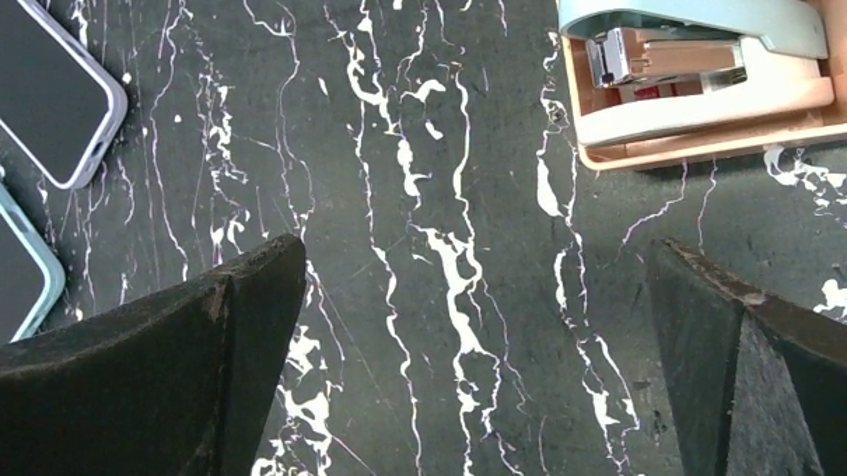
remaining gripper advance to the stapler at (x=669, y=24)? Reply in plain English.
6.7 cm.
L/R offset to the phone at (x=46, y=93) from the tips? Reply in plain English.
Roughly 27.4 cm left for the phone at (x=46, y=93).
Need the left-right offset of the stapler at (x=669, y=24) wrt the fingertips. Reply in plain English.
Maybe 5.8 cm right.
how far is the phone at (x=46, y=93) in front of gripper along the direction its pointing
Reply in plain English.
20.2 cm in the pointing direction.
